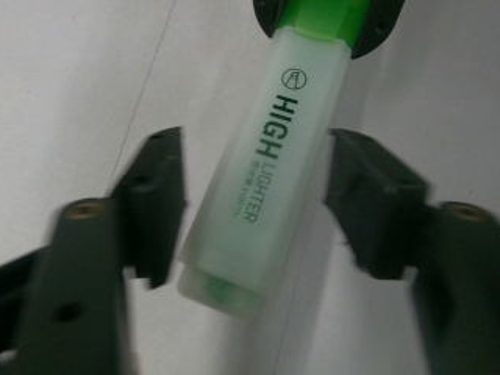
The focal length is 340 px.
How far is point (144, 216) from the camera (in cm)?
7.8
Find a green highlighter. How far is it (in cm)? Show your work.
Position in the image: (238, 244)
Edge pixels: (234, 131), (314, 163)
Apparent span = sqrt((314 - 234)**2 + (163 - 131)**2) = 86 px
Physical span ~ 2.4 cm
Distance from the camera = focal length * physical span / apparent span = 340 * 2.4 / 86 = 9.5 cm
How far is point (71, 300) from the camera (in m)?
0.055
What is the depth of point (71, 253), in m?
0.064
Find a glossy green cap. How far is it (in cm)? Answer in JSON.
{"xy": [327, 19], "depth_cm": 10.0}
